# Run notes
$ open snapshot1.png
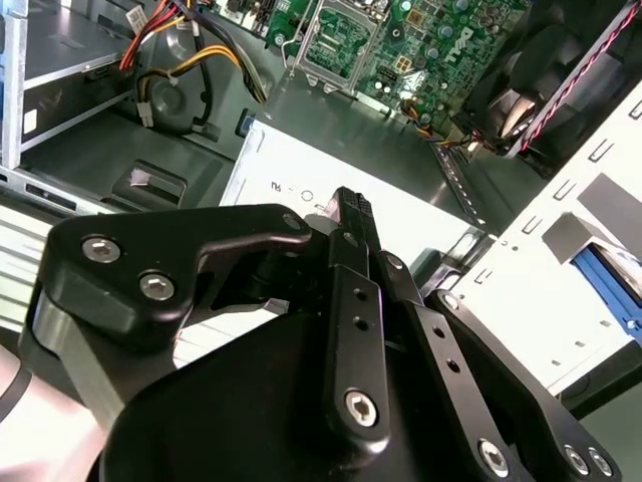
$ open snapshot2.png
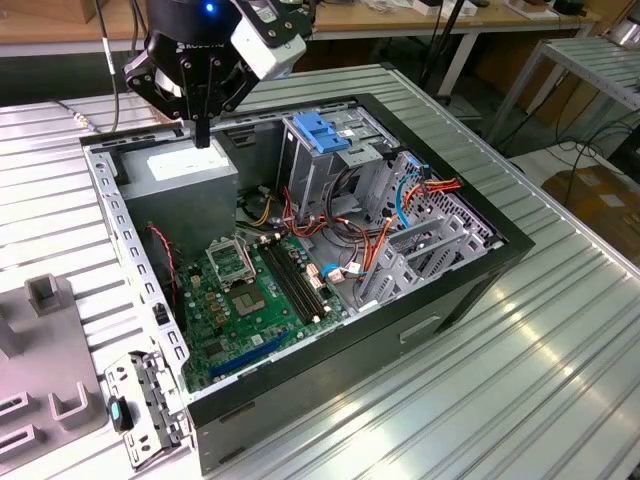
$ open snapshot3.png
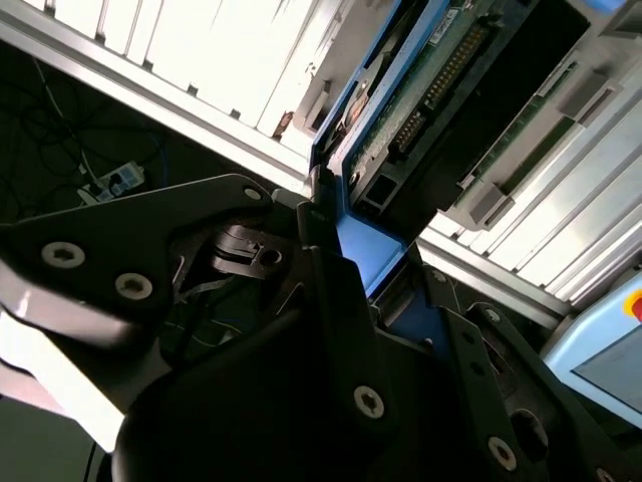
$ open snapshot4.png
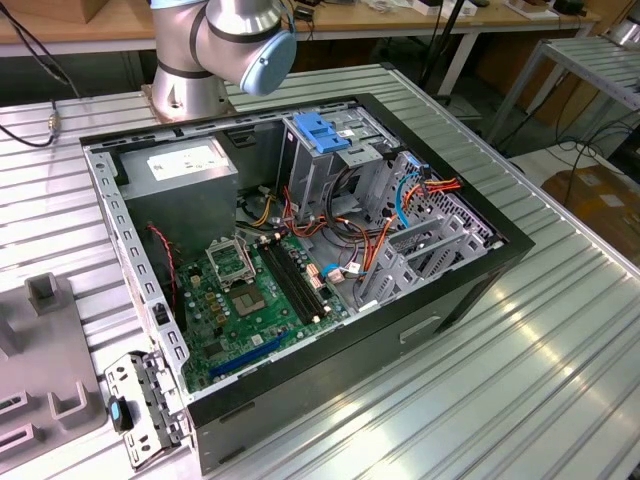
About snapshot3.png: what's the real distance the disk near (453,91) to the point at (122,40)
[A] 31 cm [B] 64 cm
A

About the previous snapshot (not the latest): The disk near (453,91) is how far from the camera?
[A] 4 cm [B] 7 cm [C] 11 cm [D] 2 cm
C

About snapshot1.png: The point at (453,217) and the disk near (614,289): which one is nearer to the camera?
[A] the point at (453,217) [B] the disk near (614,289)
A

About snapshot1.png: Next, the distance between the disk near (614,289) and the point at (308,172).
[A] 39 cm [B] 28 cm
B

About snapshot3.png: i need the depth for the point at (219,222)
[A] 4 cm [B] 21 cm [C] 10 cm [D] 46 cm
C

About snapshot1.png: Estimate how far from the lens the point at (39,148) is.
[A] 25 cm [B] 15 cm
A

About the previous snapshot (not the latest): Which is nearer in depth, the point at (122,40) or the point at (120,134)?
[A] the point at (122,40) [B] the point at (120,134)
A

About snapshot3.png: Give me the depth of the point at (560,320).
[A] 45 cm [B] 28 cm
A

